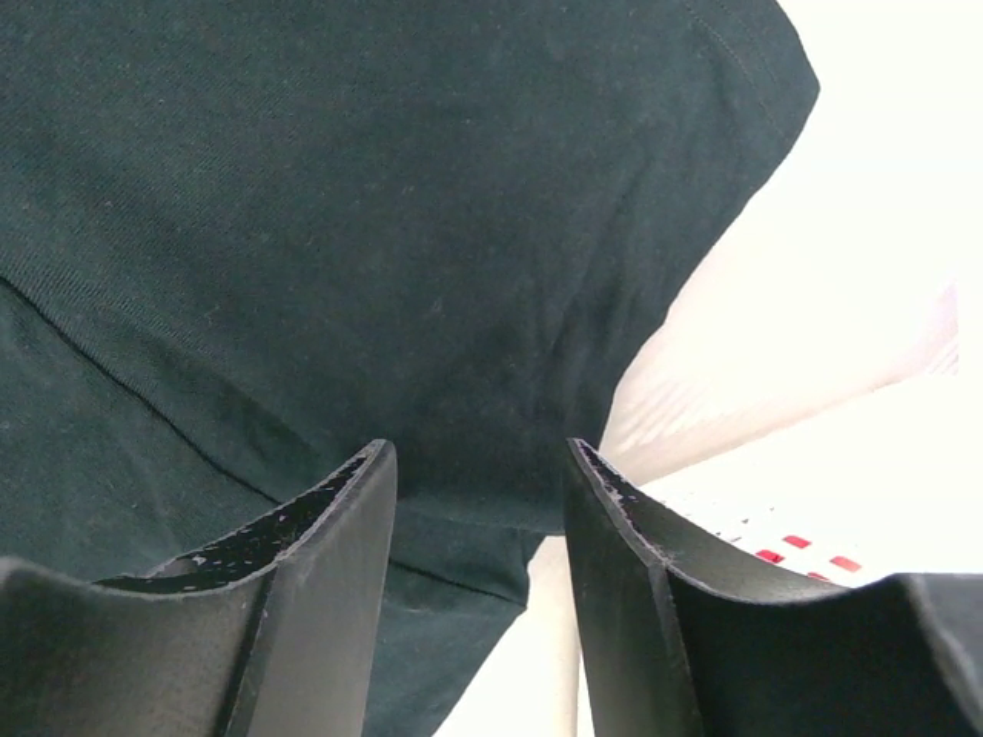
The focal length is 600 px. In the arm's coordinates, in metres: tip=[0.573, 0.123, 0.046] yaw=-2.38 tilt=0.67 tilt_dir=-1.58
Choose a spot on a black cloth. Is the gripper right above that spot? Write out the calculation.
Black cloth: at (309, 229)
Spot straight below the gripper: (447, 427)
Error right in the image ≈ -0.031 m
Error up in the image ≈ 0.054 m
Image right, in the arm's axes = (cos(yaw), sin(yaw)) = (cos(-2.38), sin(-2.38)) = (-0.724, -0.690)
Image up, in the arm's axes = (-sin(yaw), cos(yaw)) = (0.690, -0.724)
Move = error right * image right + error up * image up = -0.031 * (-0.724, -0.690) + 0.054 * (0.690, -0.724) = (0.060, -0.018) m
New position = tip + move = (0.573, 0.123) + (0.060, -0.018) = (0.633, 0.105) m
Length of the move = sqrt(0.060^2 + (-0.018)^2) = 0.063 m
Lined up (within 0.02 m)? 0.063 >= 0.02, so no
